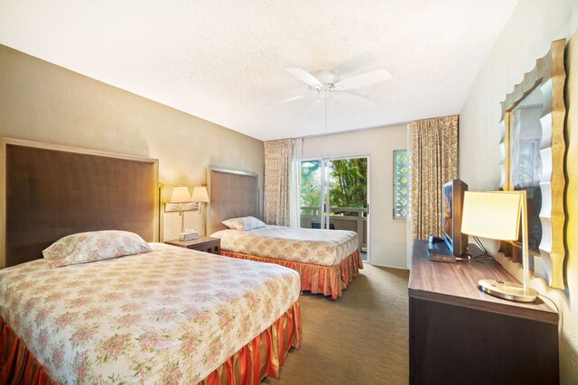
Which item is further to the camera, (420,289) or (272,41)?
(272,41)

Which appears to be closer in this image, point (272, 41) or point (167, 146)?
point (272, 41)

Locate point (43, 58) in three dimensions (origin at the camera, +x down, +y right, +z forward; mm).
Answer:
(-1273, -2320, 2285)

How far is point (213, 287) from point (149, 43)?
2.08 metres

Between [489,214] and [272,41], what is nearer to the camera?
[489,214]

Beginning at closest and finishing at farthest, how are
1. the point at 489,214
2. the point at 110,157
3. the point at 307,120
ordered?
the point at 489,214
the point at 110,157
the point at 307,120

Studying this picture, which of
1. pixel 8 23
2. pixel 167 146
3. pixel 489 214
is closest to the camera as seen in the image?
pixel 489 214

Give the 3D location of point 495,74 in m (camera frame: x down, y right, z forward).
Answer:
(-0.98, 1.71, 2.00)

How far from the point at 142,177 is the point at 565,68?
3699 mm

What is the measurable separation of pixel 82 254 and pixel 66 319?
1170 mm

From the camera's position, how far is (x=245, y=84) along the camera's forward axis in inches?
110

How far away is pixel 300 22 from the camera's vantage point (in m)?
1.79

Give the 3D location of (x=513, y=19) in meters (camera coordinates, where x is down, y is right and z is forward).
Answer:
(-1.19, 1.54, 1.66)

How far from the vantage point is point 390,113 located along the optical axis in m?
3.78

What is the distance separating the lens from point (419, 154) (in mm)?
4125

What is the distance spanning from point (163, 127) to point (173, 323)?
9.77ft

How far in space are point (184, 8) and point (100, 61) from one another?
1291 mm

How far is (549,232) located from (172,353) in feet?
5.53

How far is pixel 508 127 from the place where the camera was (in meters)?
1.60

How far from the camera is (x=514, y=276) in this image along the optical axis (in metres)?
1.48

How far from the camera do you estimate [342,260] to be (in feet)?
10.9

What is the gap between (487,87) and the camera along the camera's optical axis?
2.22 m

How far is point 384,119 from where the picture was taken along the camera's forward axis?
411 cm
